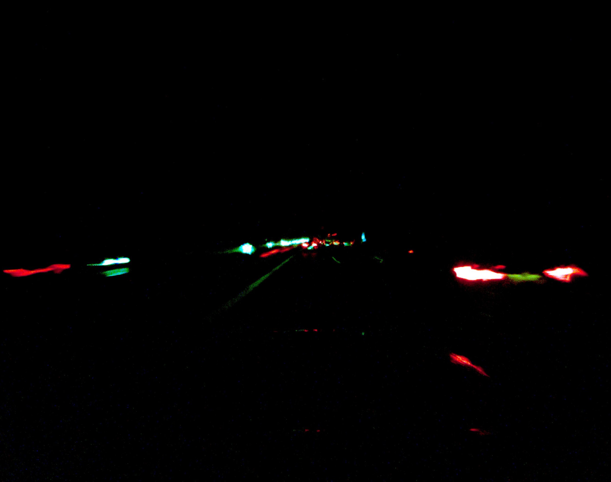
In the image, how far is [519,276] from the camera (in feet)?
8.18

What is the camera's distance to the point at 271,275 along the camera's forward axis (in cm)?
1068

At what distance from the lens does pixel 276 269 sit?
12.7 m

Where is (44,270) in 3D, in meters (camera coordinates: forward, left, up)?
(13.39, 15.51, -1.77)

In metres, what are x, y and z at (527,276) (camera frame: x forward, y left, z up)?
(2.45, -2.33, -0.39)

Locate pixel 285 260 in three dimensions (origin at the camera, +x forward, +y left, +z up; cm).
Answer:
(1864, 196, -165)

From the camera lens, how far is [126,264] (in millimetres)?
24479

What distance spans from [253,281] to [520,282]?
7.51m

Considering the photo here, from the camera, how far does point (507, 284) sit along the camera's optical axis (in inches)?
101

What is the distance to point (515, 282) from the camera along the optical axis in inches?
99.1

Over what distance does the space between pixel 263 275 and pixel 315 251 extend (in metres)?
19.7

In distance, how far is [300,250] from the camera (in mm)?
29691

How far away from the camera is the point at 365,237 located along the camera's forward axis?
65209 millimetres

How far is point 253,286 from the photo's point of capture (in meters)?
7.85
